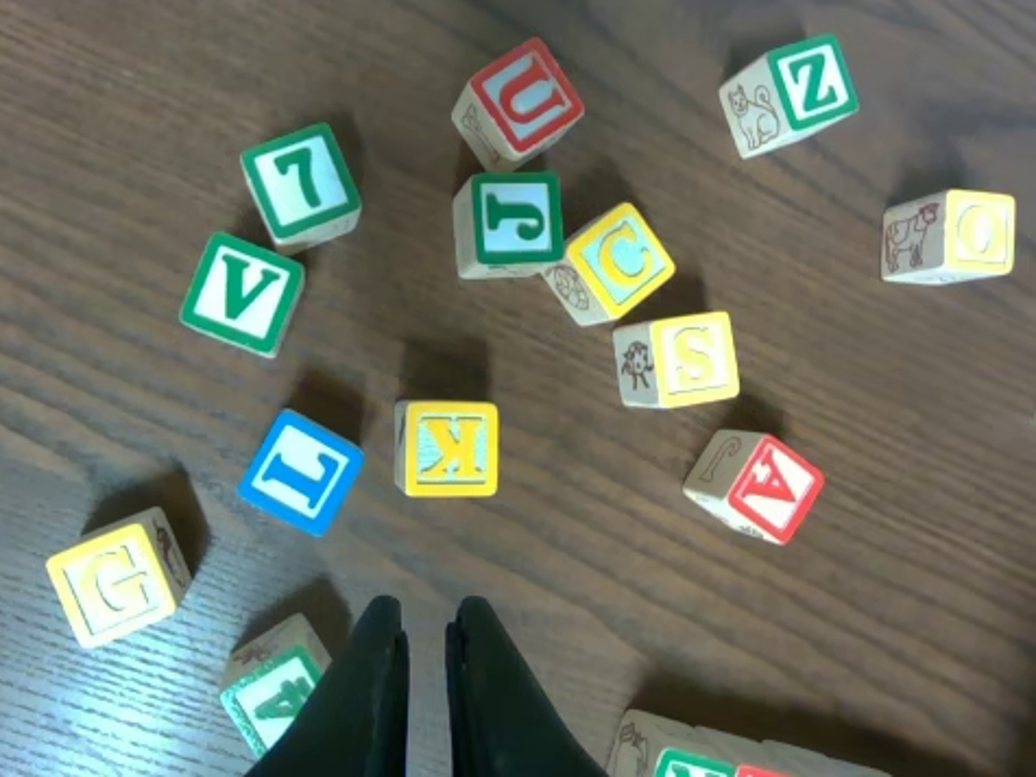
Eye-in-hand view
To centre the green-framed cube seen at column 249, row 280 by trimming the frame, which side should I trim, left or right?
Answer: Right
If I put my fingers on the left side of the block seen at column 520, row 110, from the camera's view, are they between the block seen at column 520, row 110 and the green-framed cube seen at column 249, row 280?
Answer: Yes
